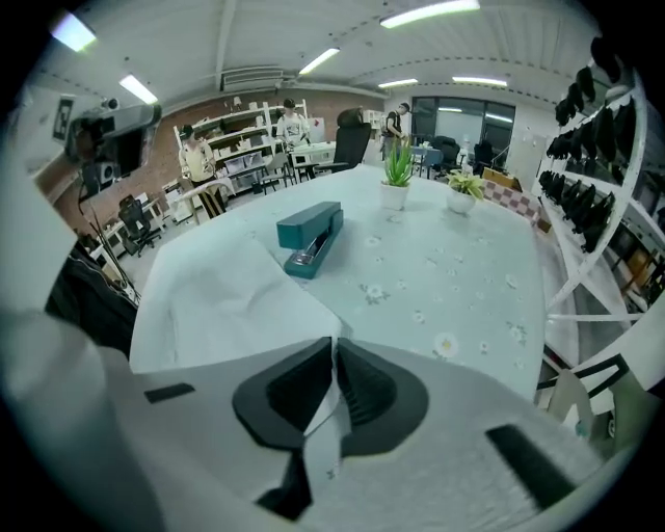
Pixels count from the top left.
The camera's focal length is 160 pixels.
Between the teal stapler at (309, 238) and the point at (310, 187), the greater distance from the camera belongs to the point at (310, 187).
The actual distance between the teal stapler at (309, 238) and the point at (391, 194) is close to 19.7 centimetres.
Checking the point at (315, 229) against the point at (391, 194), the one with less depth is the point at (315, 229).
The depth of the point at (302, 311) is 14.3 centimetres.
Of the two, the point at (431, 312) and the point at (320, 126), the one nearest the camera is the point at (431, 312).
The direct distance between the point at (302, 311) and the point at (431, 312) works out to 12.3 centimetres.
Looking through the camera, the point at (330, 322) is about 13.2 centimetres away.
In the real scene, the point at (315, 229) and the point at (310, 187) are separated by 33.6 centimetres, point to point.
